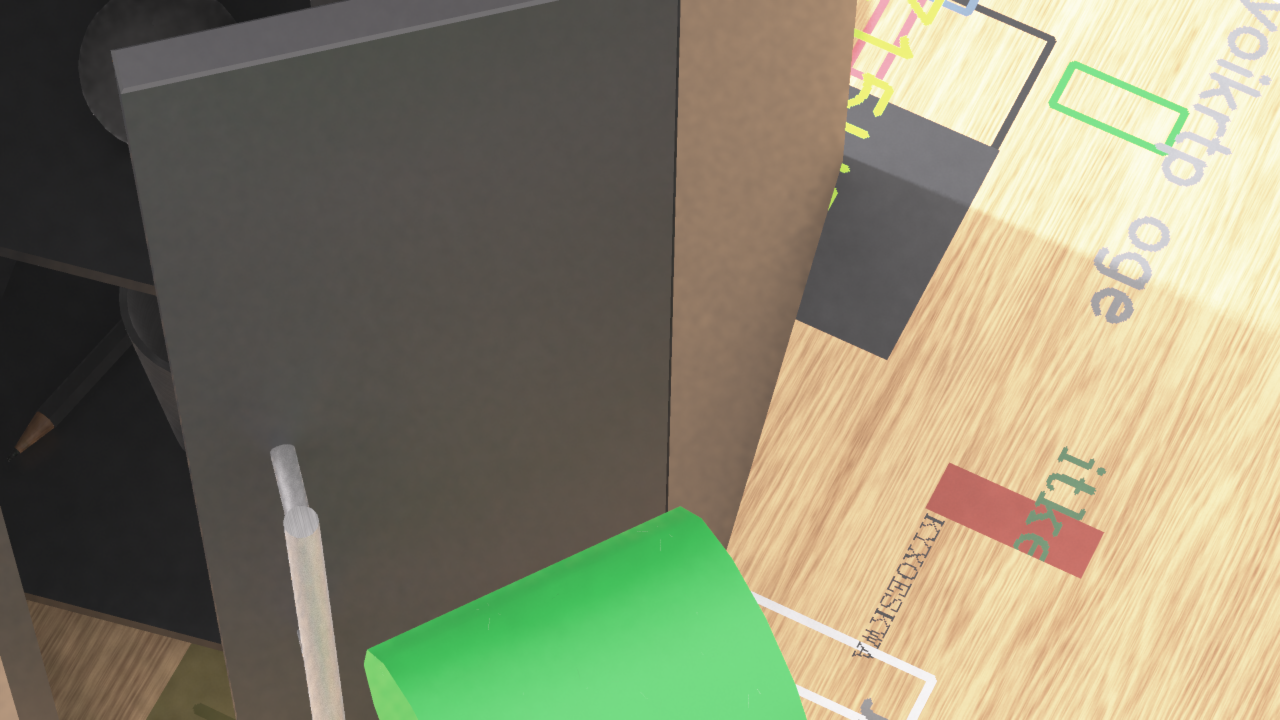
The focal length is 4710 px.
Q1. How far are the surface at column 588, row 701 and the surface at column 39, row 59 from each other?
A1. ~0.43 m

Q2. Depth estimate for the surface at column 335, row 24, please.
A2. ~1.26 m

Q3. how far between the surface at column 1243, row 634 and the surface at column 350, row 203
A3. ~0.62 m

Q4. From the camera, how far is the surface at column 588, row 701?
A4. ~1.28 m

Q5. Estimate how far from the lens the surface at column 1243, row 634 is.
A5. ~1.85 m

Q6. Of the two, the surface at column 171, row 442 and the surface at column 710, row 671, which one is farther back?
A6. the surface at column 171, row 442

